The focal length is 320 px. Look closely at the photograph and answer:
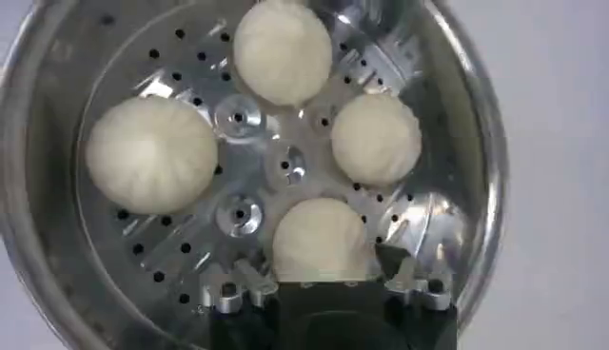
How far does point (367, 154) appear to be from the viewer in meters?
0.234

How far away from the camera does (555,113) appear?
346 mm

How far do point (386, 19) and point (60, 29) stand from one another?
21.6cm

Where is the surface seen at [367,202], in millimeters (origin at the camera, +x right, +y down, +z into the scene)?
(50, 17, 265)

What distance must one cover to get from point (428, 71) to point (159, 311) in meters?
0.267

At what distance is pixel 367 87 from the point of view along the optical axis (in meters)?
0.273

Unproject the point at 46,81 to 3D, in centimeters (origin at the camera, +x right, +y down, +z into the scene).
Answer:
(-12.7, -4.8, 15.1)

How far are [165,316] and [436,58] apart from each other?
0.884 feet

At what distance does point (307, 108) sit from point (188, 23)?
107 millimetres

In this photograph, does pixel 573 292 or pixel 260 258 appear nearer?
pixel 260 258

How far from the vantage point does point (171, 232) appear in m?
0.211

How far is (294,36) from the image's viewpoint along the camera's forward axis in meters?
0.211

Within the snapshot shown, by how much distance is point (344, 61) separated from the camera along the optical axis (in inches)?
10.61

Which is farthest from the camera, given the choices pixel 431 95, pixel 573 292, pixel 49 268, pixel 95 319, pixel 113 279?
pixel 573 292

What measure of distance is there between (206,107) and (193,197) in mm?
69

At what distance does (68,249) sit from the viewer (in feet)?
0.554

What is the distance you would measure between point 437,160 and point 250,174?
0.157m

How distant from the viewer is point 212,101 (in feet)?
0.751

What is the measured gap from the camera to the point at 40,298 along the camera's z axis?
12.6cm

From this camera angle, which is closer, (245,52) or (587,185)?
(245,52)

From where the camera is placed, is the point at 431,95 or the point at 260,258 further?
the point at 431,95

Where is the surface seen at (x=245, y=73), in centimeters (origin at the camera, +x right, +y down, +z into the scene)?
(-4.4, -7.5, 22.0)

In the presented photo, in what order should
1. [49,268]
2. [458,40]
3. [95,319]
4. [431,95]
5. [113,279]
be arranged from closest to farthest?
[49,268] → [95,319] → [113,279] → [458,40] → [431,95]
